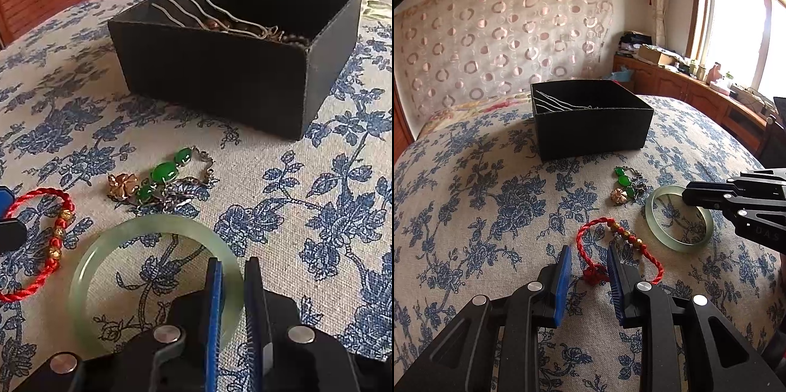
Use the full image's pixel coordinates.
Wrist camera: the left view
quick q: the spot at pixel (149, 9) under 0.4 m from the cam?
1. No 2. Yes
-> 2
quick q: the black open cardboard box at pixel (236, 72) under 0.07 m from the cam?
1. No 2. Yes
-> 1
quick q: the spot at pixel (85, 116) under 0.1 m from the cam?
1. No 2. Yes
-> 1
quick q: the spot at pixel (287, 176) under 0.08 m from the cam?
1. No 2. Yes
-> 1
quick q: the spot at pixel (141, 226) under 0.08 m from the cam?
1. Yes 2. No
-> 2
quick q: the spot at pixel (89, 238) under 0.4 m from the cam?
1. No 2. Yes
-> 2
